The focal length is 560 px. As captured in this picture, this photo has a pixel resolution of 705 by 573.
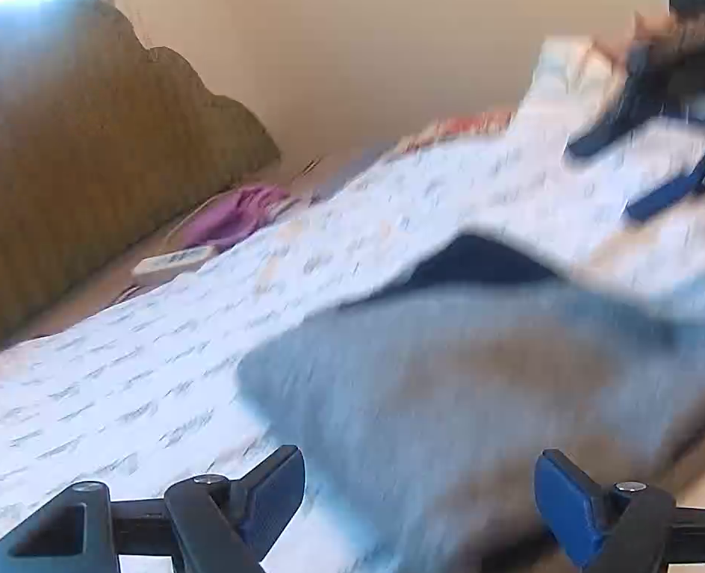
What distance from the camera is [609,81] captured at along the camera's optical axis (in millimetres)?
727

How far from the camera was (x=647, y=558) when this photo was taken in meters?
0.066

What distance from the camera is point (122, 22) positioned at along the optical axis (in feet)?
4.960

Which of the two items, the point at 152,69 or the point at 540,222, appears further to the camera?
the point at 152,69

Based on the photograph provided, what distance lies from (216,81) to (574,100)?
63.20 inches

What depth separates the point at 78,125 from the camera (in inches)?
51.29

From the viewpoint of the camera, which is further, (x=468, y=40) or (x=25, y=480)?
(x=468, y=40)

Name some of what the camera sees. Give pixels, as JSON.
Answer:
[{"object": "grey garment", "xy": [494, 378]}]

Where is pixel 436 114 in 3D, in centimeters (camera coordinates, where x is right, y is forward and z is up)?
(30.9, 205.9, 66.3)

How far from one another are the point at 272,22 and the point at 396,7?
52.8 centimetres

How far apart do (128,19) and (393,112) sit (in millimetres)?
1071

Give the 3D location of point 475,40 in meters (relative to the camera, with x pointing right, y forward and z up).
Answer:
(0.430, 1.900, 0.922)

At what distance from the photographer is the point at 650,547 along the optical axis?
0.069 m

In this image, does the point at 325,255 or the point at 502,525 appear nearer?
the point at 502,525

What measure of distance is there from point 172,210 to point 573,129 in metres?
1.264

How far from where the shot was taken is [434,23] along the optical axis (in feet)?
6.324

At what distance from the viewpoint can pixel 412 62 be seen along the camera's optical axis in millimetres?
2014

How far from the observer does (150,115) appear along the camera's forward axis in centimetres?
158.4
